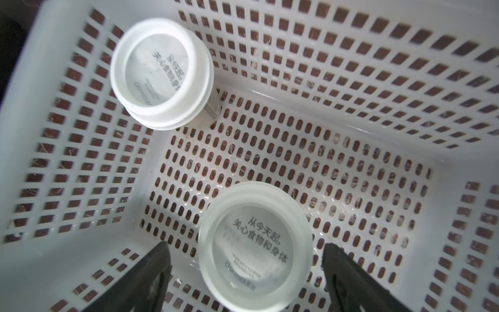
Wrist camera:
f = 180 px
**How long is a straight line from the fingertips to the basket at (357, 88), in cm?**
13.4 cm.

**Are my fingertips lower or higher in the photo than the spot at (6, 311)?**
Higher.

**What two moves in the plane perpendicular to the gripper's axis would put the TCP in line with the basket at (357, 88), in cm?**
Right by 8.4 cm; up by 7.0 cm.

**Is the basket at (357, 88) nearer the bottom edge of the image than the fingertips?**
No.

